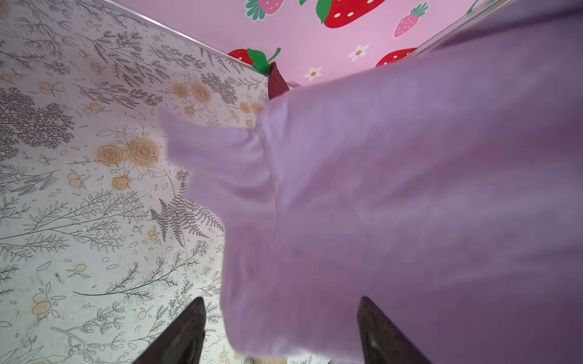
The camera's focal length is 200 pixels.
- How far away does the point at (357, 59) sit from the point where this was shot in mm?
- about 678 millimetres
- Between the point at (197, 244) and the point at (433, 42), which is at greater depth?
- the point at (433, 42)
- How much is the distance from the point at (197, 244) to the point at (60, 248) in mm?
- about 154 millimetres
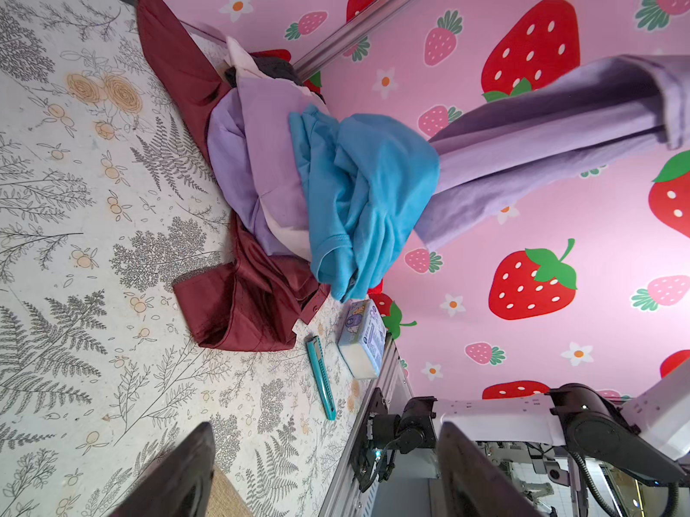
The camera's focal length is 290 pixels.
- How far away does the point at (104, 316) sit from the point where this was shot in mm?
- about 253 millimetres
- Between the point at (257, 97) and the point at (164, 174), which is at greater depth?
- the point at (257, 97)
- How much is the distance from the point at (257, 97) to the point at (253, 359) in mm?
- about 345 millimetres
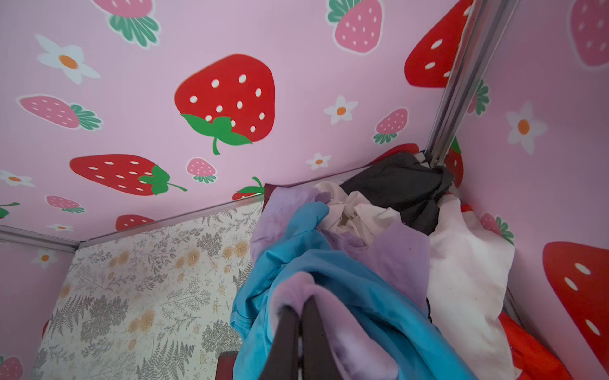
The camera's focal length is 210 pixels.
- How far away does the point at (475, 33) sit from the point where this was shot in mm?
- about 292 millimetres
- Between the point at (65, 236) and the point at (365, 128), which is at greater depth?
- the point at (65, 236)
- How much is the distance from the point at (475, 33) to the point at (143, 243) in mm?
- about 883 millimetres
